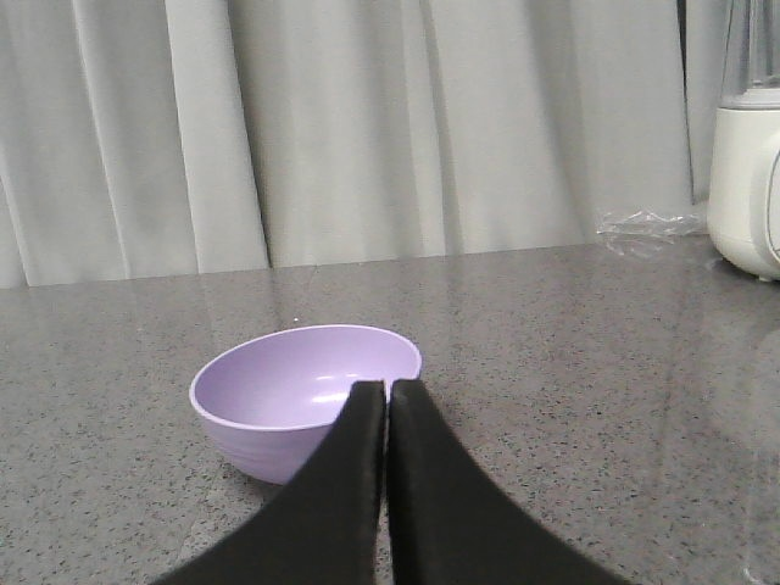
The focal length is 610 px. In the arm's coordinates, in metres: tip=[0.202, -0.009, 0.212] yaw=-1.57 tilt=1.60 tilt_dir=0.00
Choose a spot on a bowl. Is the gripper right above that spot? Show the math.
Bowl: pixel (287, 402)
Where the gripper would land: below the picture
Gap right in the picture ≈ -0.070 m
Gap up in the picture ≈ 0.242 m
Picture right, in the arm's axes = (cos(yaw), sin(yaw)) = (cos(-1.57), sin(-1.57)) = (0.001, -1.000)
Picture up, in the arm's axes = (-sin(yaw), cos(yaw)) = (1.000, 0.001)
Move = gap right × picture right + gap up × picture up = -0.070 × (0.001, -1.000) + 0.242 × (1.000, 0.001) = (0.242, 0.070) m
Target = tip + move = (0.202, -0.009) + (0.242, 0.070) = (0.444, 0.061) m
Length of the move = √(0.242² + 0.070²) = 0.252 m
Lined up (within 0.02 m)? 0.252 ≥ 0.02, so no
